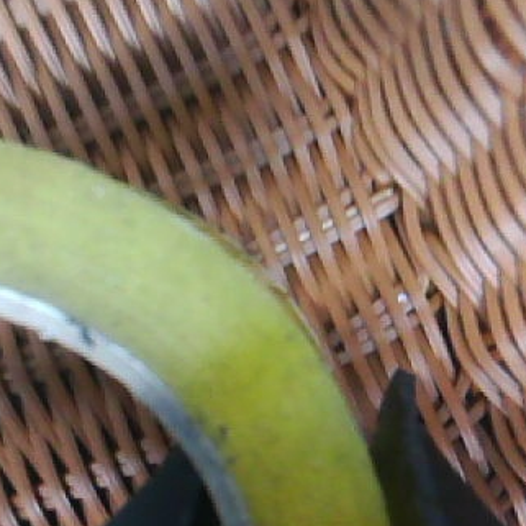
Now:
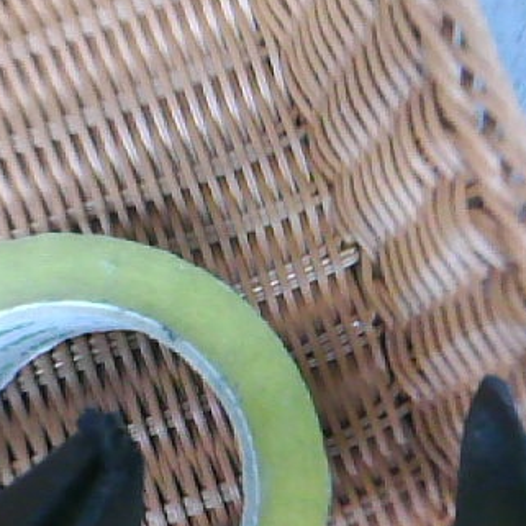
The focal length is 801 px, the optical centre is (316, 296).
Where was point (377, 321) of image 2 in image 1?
[432, 292]
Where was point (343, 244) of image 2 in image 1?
[375, 185]
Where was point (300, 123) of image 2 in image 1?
[300, 11]
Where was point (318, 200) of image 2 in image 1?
[334, 124]
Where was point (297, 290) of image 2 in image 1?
[314, 257]
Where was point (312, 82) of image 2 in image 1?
out of view
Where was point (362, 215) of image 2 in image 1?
[402, 141]
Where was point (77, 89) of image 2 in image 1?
out of view
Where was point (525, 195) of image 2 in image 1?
out of view
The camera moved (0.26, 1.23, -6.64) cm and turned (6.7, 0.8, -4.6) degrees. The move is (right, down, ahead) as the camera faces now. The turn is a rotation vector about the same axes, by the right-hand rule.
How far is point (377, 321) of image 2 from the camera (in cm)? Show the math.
Match in image 1: (432, 292)
Lens distortion: small
Without the rotation = (432, 292) rotated by (-6.7, -0.8, 4.6) degrees = (418, 395)
Shift in y = 395 - 321 = 74 px
Pixels from centre = 395 - 296 = 99 px
Depth = (focal length * move down - pixels from centre * move ahead) / shift = (801 * 1.23 - 99 * (-6.64)) / 74 = (985.23 - (-657.36)) / 74 = 1642.59 / 74 = 22.2 cm
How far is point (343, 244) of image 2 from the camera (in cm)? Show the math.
Match in image 1: (375, 185)
Lens distortion: small
Without the rotation = (375, 185) rotated by (-6.7, -0.8, 4.6) degrees = (368, 284)
Shift in y = 284 - 244 = 40 px
Pixels from centre = 284 - 296 = -12 px
Depth = (focal length * move down - pixels from centre * move ahead) / shift = (801 * 1.23 - (-12) * (-6.64)) / 40 = (985.23 - 79.68) / 40 = 905.55 / 40 = 22.6 cm
